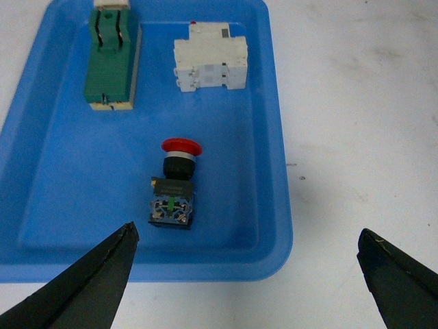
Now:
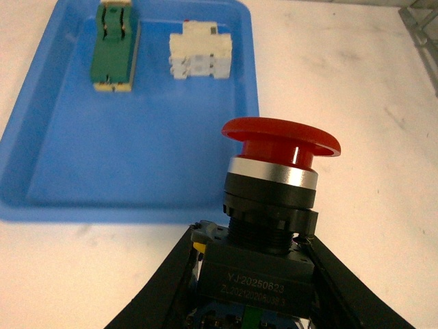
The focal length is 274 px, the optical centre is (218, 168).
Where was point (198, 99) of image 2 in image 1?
[210, 116]
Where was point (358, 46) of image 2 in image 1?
[397, 40]
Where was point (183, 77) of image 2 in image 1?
[192, 89]
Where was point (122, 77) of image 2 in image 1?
[120, 95]
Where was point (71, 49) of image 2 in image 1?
[64, 62]
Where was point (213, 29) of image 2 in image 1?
[224, 31]
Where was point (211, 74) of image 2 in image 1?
[224, 84]
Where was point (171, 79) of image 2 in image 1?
[178, 91]
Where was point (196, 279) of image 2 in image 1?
on the gripper
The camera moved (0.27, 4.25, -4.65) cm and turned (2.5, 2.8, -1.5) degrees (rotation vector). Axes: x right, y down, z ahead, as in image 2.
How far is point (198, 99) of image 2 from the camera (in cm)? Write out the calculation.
Match in image 1: (210, 116)
Lens distortion: small
Corrected for the turn = (210, 116) rotated by (-2.5, -2.8, 1.5) degrees = (198, 128)
Shift in y = 128 - 99 = 29 px
Pixels from centre = 128 - 168 = -40 px
Depth = (focal length × move down - pixels from centre × move ahead) / shift = (274 × 4.25 - (-40) × (-4.65)) / 29 = (1164.5 - 186) / 29 = 978.5 / 29 = 33.7 cm
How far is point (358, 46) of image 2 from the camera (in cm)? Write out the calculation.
Match in image 1: (397, 40)
Lens distortion: small
Corrected for the turn = (397, 40) rotated by (-2.5, -2.8, 1.5) degrees = (378, 62)
Shift in x = 378 - 358 = 20 px
Pixels from centre = 378 - 218 = 160 px
Depth = (focal length × move right - pixels from centre × move ahead) / shift = (274 × 0.27 - 160 × (-4.65)) / 20 = (73.98 - (-744)) / 20 = 817.98 / 20 = 40.9 cm
